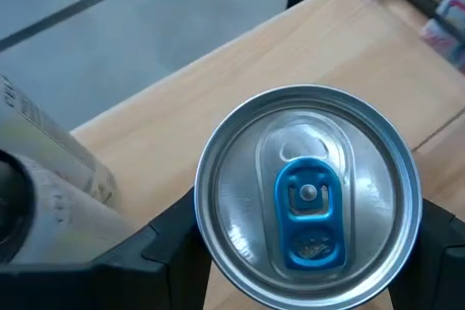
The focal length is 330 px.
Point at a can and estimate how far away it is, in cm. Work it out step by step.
Pixel: (308, 193)
Opposite edges: (195, 200), (421, 200)
Span in the image = 421 − 195 = 226 px
Real span ≈ 5.2 cm
Distance from the camera = focal length × real span ÷ span in the image = 330 × 5.2 ÷ 226 = 7.6 cm
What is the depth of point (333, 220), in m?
0.073
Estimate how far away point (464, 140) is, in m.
0.469
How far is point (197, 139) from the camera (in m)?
0.295
